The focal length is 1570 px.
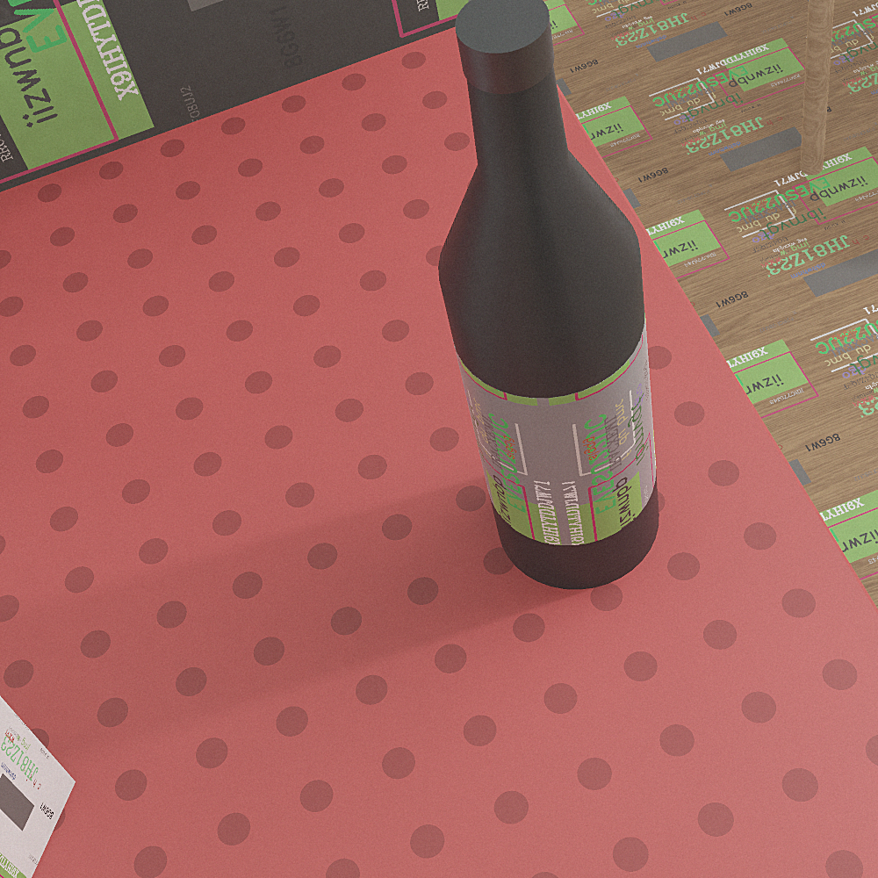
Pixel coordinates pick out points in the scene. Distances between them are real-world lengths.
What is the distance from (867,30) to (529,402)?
1.66m

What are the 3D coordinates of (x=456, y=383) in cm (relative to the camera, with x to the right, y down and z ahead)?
(0.9, -2.8, 79.6)

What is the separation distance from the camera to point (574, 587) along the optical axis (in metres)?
0.72

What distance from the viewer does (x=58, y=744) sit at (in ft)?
2.35

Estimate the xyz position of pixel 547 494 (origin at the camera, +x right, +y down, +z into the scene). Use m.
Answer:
(0.045, 0.023, 0.654)

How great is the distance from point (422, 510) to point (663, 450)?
119 mm

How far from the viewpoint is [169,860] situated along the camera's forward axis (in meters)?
0.68

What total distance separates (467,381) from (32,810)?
0.862 ft

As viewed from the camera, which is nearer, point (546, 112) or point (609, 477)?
point (546, 112)

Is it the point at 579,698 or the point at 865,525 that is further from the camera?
the point at 865,525

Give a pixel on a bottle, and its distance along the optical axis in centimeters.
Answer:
[548,320], 56.3 centimeters

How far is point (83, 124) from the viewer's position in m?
1.09

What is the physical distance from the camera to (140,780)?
0.70 m

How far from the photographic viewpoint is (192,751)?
70.2 centimetres

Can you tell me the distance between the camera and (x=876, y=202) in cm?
191.7

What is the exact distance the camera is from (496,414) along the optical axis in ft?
2.03

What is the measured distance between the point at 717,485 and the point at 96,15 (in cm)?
54.6

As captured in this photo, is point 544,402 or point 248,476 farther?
point 248,476
